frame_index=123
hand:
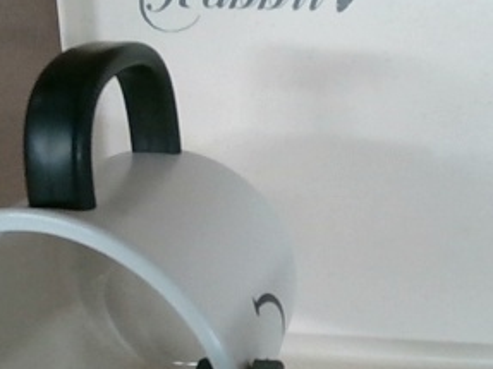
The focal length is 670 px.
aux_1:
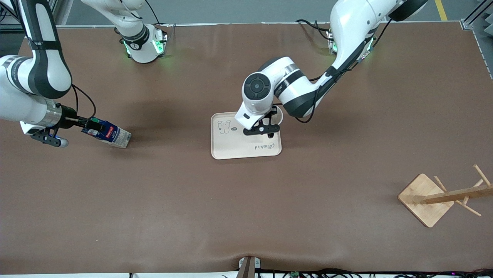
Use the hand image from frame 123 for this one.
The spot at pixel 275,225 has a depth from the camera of 7.3 in.
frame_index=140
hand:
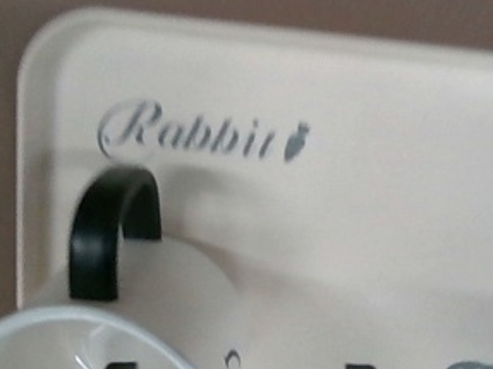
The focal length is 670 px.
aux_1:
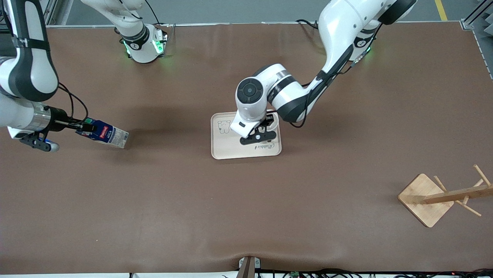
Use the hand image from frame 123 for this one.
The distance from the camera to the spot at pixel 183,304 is 5.4 in.
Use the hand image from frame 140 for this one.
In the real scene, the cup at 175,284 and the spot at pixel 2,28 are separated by 5.0 in, point to point.
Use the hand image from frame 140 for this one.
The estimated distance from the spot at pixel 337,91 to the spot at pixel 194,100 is 2.3 in.
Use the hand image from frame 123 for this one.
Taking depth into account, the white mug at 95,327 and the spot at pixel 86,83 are 4.1 in apart.
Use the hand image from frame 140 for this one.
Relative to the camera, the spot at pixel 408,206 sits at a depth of 10.7 in.
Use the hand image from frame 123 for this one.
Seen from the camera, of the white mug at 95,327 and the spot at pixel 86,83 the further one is the white mug at 95,327.
